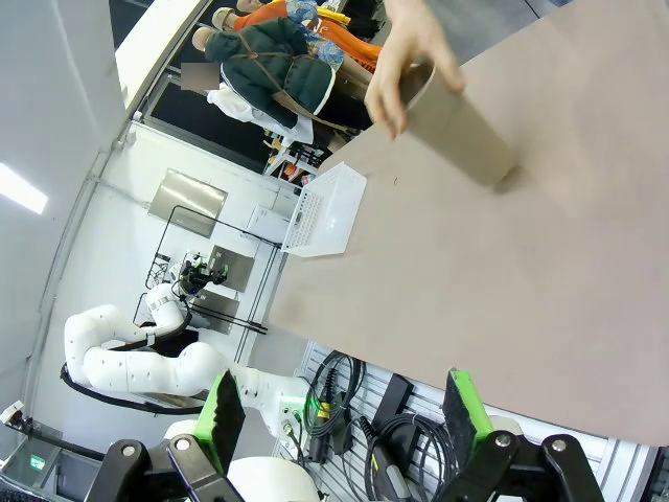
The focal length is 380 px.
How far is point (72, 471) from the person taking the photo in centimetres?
333.0

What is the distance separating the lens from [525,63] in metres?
0.49

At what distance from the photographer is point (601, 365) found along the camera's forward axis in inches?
10.49

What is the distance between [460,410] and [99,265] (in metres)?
4.47

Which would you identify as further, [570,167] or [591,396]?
[570,167]

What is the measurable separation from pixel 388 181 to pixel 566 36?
46.5 cm

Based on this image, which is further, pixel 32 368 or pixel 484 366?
pixel 32 368

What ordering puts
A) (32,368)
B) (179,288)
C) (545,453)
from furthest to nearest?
(32,368), (179,288), (545,453)

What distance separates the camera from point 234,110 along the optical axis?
227.5 cm

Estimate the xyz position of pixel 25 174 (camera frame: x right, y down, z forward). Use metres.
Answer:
(-2.265, -0.656, 2.032)

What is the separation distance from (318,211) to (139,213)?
356.9 cm

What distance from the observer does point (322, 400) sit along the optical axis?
953mm

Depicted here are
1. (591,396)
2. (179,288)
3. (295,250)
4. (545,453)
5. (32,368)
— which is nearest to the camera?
(545,453)

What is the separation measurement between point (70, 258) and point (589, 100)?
4.58m

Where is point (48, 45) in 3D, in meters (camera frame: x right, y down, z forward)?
(-1.724, -1.309, 1.502)

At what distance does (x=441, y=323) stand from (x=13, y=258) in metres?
3.31

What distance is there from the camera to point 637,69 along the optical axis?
0.29 meters

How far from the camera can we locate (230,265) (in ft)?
14.24

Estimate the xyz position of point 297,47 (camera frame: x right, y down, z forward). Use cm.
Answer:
(-24.5, -135.3, 209.4)

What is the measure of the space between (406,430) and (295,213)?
0.68 m

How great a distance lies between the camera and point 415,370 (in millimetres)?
498

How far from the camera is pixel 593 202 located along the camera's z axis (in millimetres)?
327

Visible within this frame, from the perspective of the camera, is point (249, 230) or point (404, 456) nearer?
point (404, 456)
